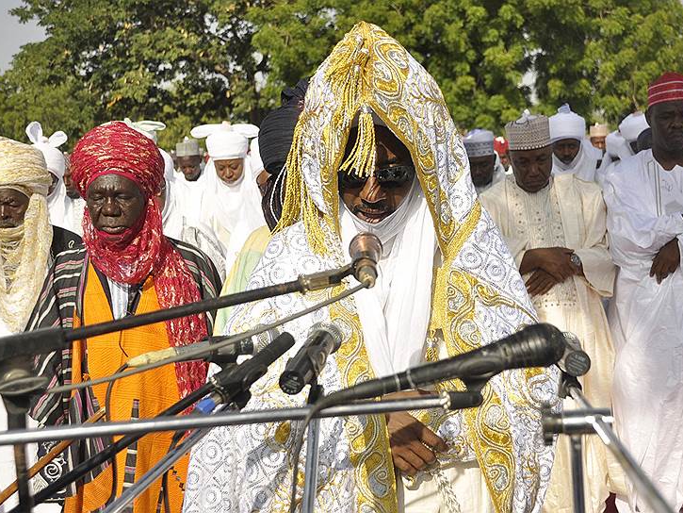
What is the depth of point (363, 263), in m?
2.17
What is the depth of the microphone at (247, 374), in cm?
202.3
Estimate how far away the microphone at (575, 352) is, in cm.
203.1
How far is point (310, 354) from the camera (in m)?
1.96
